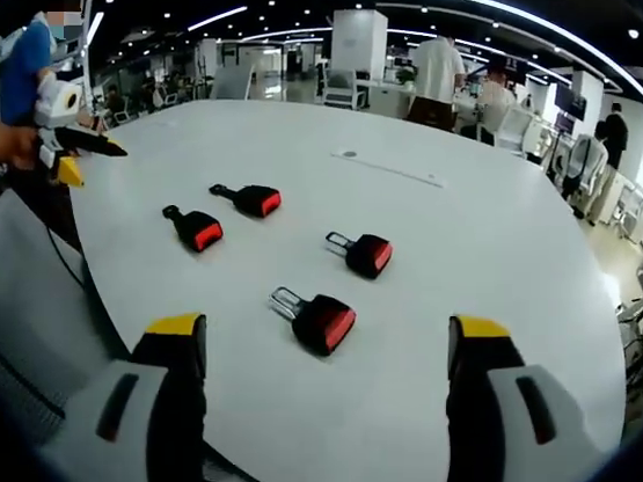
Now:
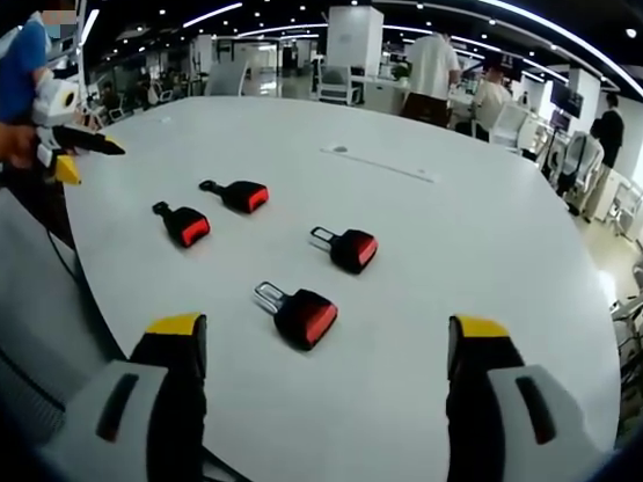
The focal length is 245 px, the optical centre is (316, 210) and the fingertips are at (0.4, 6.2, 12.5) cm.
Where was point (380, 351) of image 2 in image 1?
[398, 356]
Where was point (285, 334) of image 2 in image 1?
[303, 340]
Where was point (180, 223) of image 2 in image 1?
[191, 227]
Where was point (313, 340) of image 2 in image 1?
[332, 345]
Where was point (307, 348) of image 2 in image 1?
[326, 353]
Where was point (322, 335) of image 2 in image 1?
[340, 341]
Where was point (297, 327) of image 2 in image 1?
[315, 333]
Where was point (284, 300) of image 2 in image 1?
[301, 306]
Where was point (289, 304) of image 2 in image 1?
[306, 309]
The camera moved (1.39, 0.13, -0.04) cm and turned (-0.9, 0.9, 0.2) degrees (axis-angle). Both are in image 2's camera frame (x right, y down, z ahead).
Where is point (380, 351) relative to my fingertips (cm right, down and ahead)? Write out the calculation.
In image 1: (398, 356)
Lens distortion: too large to triangulate
Estimated depth ~ 20.3 cm
Right of the camera ~ 6.2 cm
Down from the camera ~ 13.6 cm
From the fingertips = (right, down, depth) - fingertips = (6.2, 13.6, 20.3) - (0.4, 6.2, 12.5) = (5.8, 7.4, 7.8) cm
Would the fingertips close on that exact spot? no
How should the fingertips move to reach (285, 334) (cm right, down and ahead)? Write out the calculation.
In image 1: (303, 340)
Lens distortion: too large to triangulate
Estimated depth ~ 21.0 cm
Right of the camera ~ -2.9 cm
Down from the camera ~ 11.7 cm
From the fingertips = (right, down, depth) - fingertips = (-2.9, 11.7, 21.0) - (0.4, 6.2, 12.5) = (-3.3, 5.5, 8.5) cm
Would the fingertips close on that exact spot? no
